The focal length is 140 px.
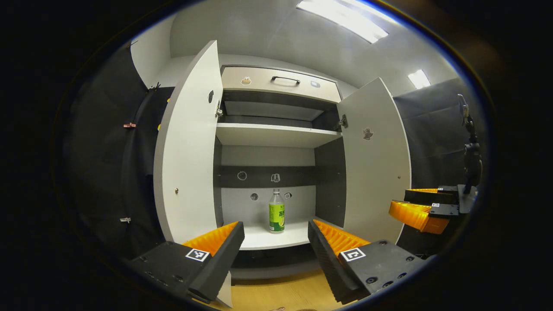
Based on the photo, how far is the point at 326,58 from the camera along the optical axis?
138.6 cm

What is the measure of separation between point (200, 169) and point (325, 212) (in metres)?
0.608

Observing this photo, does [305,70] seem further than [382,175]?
Yes

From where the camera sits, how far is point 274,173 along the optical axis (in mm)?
688

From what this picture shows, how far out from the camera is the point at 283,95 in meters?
0.490

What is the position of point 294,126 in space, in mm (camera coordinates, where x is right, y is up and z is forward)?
(107, 199, 747)

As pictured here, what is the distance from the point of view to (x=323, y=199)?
0.639 meters

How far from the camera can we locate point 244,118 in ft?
2.297

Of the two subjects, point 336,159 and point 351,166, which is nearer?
point 351,166

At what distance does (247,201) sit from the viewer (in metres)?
0.641

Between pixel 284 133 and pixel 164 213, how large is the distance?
1.531ft

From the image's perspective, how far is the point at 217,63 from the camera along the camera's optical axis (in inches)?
10.54

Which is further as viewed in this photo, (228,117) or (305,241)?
(228,117)

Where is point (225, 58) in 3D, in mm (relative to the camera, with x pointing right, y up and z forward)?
(-612, 1364, 1183)

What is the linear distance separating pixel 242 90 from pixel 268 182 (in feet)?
1.592

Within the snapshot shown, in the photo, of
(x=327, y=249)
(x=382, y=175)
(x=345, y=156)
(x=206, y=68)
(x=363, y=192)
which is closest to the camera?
(x=327, y=249)

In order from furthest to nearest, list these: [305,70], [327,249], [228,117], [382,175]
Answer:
[305,70] > [228,117] > [382,175] > [327,249]

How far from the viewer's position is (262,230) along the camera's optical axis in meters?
0.545

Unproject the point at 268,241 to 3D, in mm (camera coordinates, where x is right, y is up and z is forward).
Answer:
(-25, -355, 427)

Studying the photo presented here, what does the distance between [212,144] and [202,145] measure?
0.316 ft

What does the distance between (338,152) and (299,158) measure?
23.5cm

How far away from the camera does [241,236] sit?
0.461 ft

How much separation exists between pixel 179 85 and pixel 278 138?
1.512 feet
